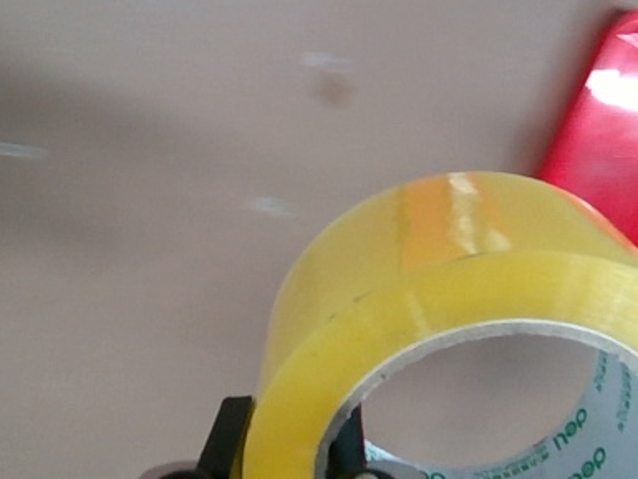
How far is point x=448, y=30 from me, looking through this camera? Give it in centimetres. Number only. 55.8
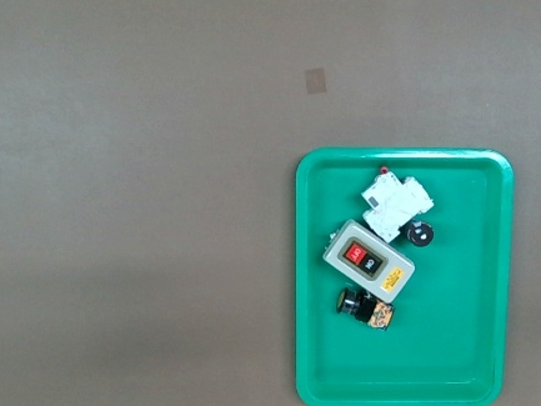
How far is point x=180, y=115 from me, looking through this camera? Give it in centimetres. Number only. 61.3
